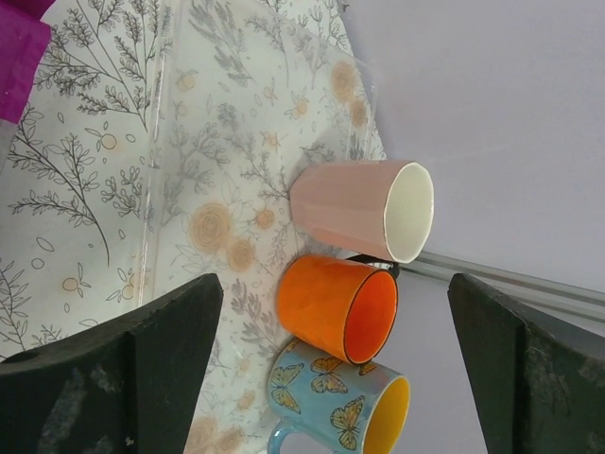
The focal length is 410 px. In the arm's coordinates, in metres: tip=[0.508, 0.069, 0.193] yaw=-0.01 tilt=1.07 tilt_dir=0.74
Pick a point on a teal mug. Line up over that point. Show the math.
Teal mug: pixel (339, 402)
Where the gripper would land: (108, 222)
Gap right in the image ≈ 0.129 m
Gap up in the image ≈ -0.168 m
Image right, in the arm's axes = (cos(yaw), sin(yaw)) = (cos(-0.01), sin(-0.01)) = (1.000, -0.010)
Image up, in the arm's axes = (-sin(yaw), cos(yaw)) = (0.010, 1.000)
Move = gap right × image right + gap up × image up = 0.129 × (1.000, -0.010) + (-0.168) × (0.010, 1.000) = (0.127, -0.169) m
Goal = tip + move = (0.508, 0.069) + (0.127, -0.169) = (0.635, -0.100) m
Length of the move = √(0.127² + (-0.169)²) = 0.211 m
Already lined up (within 0.02 m)? 0.211 ≥ 0.02, so no
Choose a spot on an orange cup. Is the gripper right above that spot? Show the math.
Orange cup: pixel (337, 293)
Where the gripper would land: (108, 222)
Gap right in the image ≈ 0.146 m
Gap up in the image ≈ -0.079 m
Image right, in the arm's axes = (cos(yaw), sin(yaw)) = (cos(-0.01), sin(-0.01)) = (1.000, -0.010)
Image up, in the arm's axes = (-sin(yaw), cos(yaw)) = (0.010, 1.000)
Move = gap right × image right + gap up × image up = 0.146 × (1.000, -0.010) + (-0.079) × (0.010, 1.000) = (0.145, -0.080) m
Goal = tip + move = (0.508, 0.069) + (0.145, -0.080) = (0.653, -0.011) m
Length of the move = √(0.145² + (-0.080)²) = 0.166 m
Lined up (within 0.02 m)? 0.166 ≥ 0.02, so no
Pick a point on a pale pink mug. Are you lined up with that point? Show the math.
Pale pink mug: pixel (361, 200)
Where the gripper would land: (108, 222)
Gap right in the image ≈ 0.144 m
Gap up in the image ≈ 0.002 m
Image right, in the arm's axes = (cos(yaw), sin(yaw)) = (cos(-0.01), sin(-0.01)) = (1.000, -0.010)
Image up, in the arm's axes = (-sin(yaw), cos(yaw)) = (0.010, 1.000)
Move = gap right × image right + gap up × image up = 0.144 × (1.000, -0.010) + 0.002 × (0.010, 1.000) = (0.144, 0.001) m
Goal = tip + move = (0.508, 0.069) + (0.144, 0.001) = (0.652, 0.070) m
Length of the move = √(0.144² + 0.001²) = 0.144 m
Lined up (within 0.02 m)? 0.144 ≥ 0.02, so no
